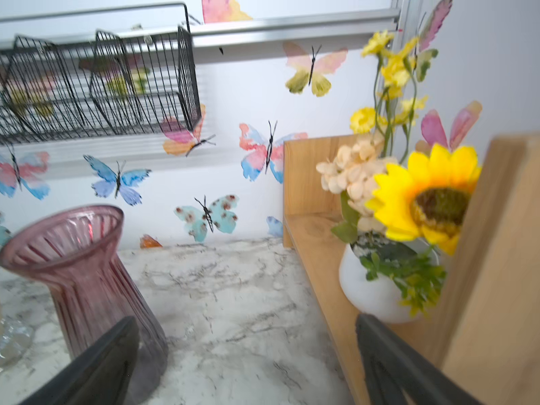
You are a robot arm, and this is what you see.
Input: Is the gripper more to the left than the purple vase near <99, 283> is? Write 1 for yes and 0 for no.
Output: 0
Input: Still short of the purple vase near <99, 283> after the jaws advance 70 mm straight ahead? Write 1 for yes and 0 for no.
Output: 1
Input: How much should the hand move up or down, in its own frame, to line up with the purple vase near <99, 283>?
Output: 71 mm down
